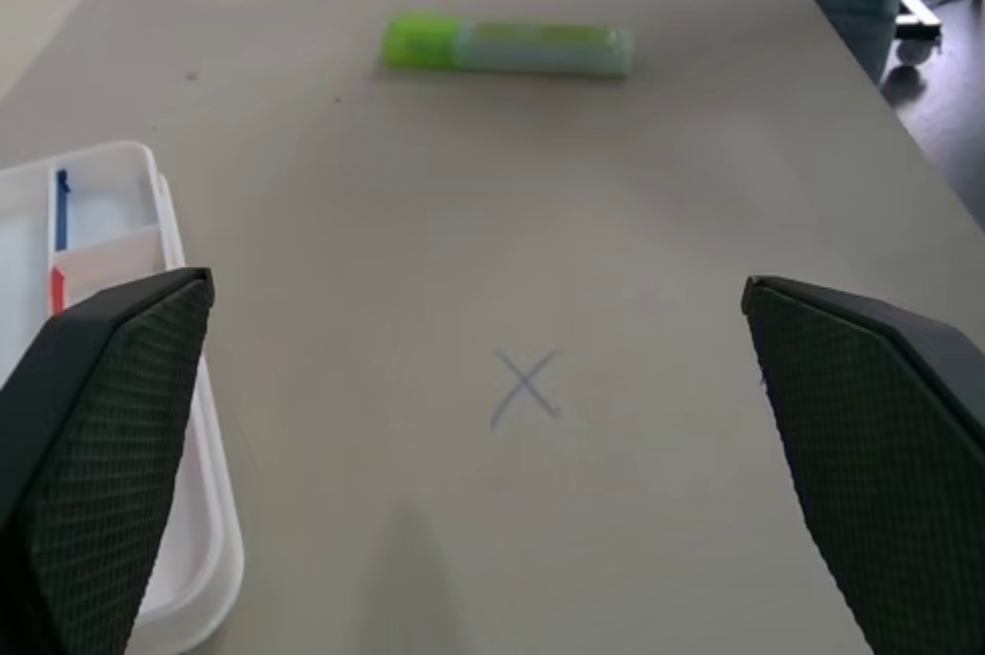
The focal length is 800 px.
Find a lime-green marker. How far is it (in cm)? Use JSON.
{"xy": [419, 41], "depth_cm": 35.0}
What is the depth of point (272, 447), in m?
0.194
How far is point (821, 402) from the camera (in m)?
0.086
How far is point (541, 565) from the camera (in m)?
0.166
